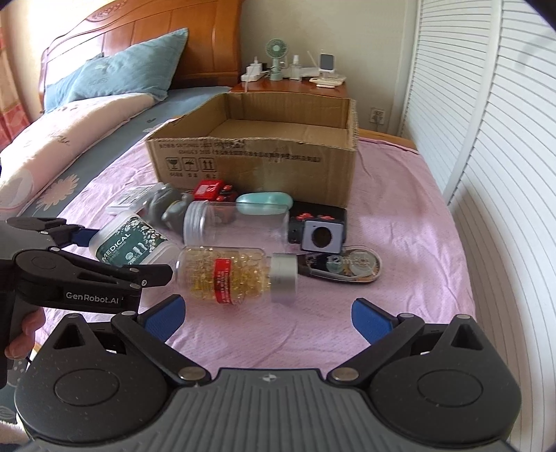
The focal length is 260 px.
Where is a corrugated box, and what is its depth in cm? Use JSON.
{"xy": [294, 143], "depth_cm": 24.3}
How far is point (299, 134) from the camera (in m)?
0.42
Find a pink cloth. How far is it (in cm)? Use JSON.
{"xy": [398, 214], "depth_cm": 28.7}
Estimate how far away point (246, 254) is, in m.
0.20
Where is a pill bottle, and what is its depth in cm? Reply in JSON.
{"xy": [209, 273], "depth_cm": 18.6}
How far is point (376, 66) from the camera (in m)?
1.01
